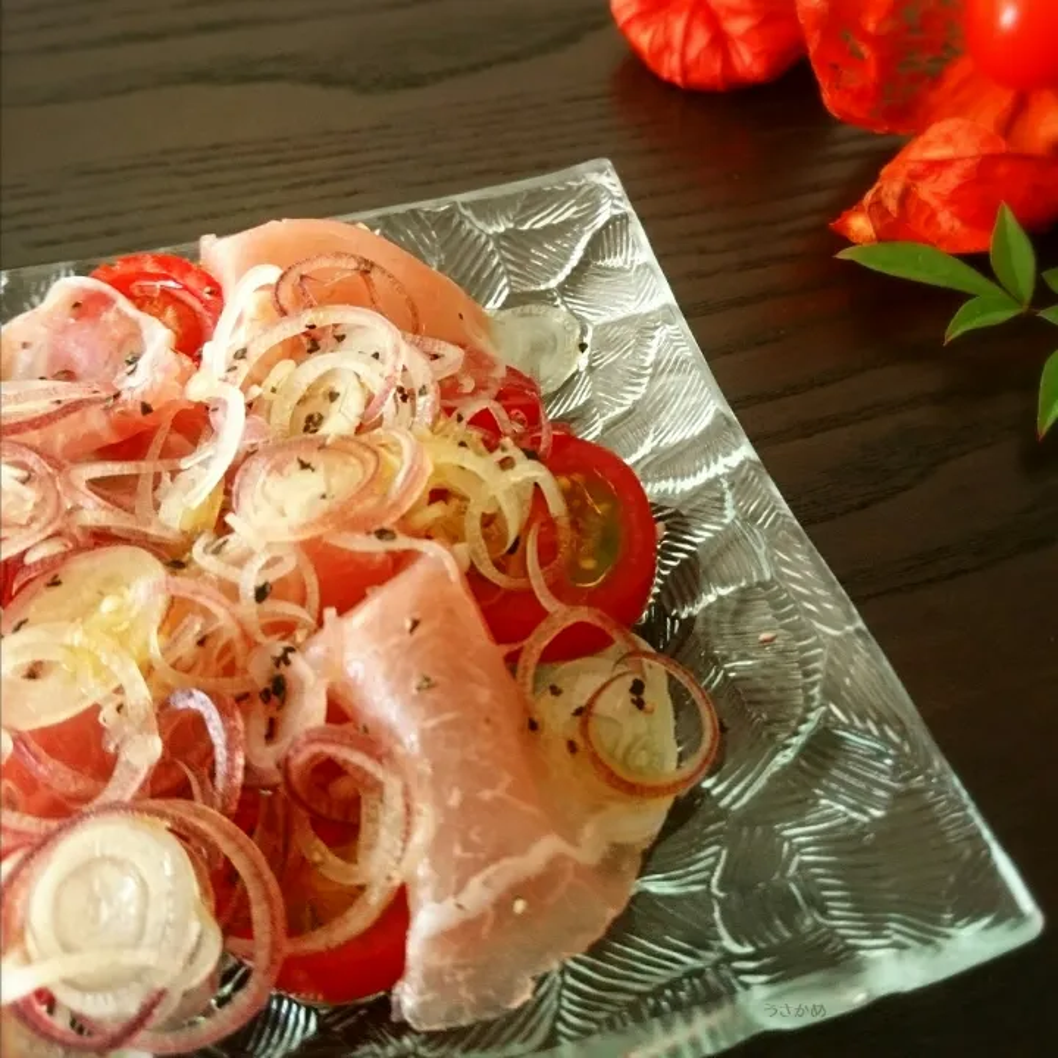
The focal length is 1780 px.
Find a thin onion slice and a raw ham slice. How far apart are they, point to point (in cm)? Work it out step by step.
Thin onion slice: pixel (371, 841), depth ≈ 23.3 cm
Raw ham slice: pixel (478, 803), depth ≈ 23.3 cm
Offset across the image ≈ 1.5 cm
Depth offset = 23.3 − 23.3 = 0.0 cm
Total distance = √(offset across the image² + depth offset²) = √(1.5² + 0.0²) = 1.5 cm
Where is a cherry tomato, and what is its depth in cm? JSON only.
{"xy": [592, 554], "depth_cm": 27.0}
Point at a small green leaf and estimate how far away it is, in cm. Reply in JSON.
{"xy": [922, 266], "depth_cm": 32.1}
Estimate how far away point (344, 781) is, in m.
0.239
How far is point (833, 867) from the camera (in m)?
0.242
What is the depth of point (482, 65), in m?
0.412
